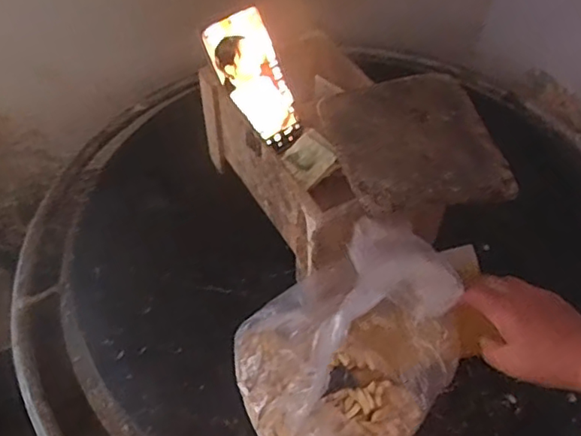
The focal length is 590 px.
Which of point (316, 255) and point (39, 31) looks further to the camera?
point (39, 31)

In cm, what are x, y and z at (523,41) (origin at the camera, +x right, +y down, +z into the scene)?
(41.8, -31.6, 105.5)

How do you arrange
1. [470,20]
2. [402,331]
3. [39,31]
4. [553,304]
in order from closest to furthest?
[553,304]
[402,331]
[39,31]
[470,20]

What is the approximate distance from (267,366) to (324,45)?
0.367 metres

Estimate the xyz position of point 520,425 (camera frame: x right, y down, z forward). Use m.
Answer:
(0.214, 0.194, 0.548)

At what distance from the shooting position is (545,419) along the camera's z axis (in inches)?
21.79

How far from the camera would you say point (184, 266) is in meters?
0.659

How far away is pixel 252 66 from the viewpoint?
65.5cm

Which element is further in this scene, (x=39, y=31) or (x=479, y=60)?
(x=479, y=60)

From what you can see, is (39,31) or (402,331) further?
(39,31)

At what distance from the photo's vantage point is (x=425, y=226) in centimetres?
61.9

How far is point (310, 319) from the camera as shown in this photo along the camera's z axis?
21.49 inches

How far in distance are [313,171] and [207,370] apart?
23.0 cm

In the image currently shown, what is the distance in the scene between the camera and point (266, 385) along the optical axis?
54.8cm

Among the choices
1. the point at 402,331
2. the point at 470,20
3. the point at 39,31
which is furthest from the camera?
the point at 470,20

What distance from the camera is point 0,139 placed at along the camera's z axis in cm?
94.9

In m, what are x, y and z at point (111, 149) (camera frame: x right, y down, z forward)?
(-0.239, -0.091, 0.788)

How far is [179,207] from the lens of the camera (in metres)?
0.729

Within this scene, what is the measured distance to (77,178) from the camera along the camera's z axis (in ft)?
2.515

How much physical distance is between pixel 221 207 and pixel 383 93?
9.56 inches

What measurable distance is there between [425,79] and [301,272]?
0.244 meters

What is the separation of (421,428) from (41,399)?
0.374 m

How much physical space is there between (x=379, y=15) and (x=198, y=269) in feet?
2.514
